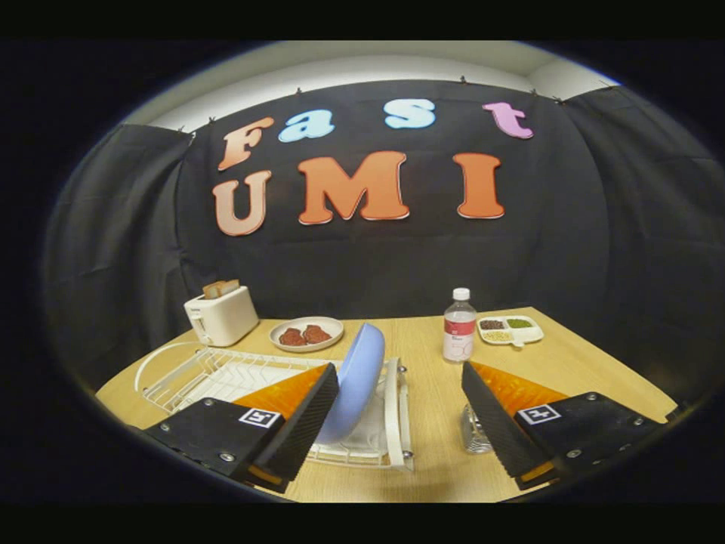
Q1. What's the camera depth reading for the white divided tray at (510, 330)? Use a full sentence.
A1. From the lens, the white divided tray at (510, 330) is about 49.7 cm away.

Q2. Estimate the distance from the camera to the white toaster at (220, 316). Use a full sentence.
A2. Looking through the camera, the white toaster at (220, 316) is about 55.1 cm away.

Q3. Checking: how far is the spot at pixel (582, 282) from my camera right now? Use a full sentence.
A3. The picture puts the spot at pixel (582, 282) at a depth of 61.5 cm.

Q4. Is the spot at pixel (316, 127) more distant from the camera than 30 cm?
A4. yep

Q5. For this image, determine the depth of the spot at pixel (218, 262). Use a full sentence.
A5. The spot at pixel (218, 262) appears at a camera distance of 87.7 cm.

Q6. In terms of distance from the camera, does the spot at pixel (248, 355) exceed the spot at pixel (424, 316)?
A6. nope

Q7. How much distance separates the camera from the spot at pixel (404, 289)? Use a full sentence.
A7. From where the picture was taken, the spot at pixel (404, 289) is about 75.1 cm away.

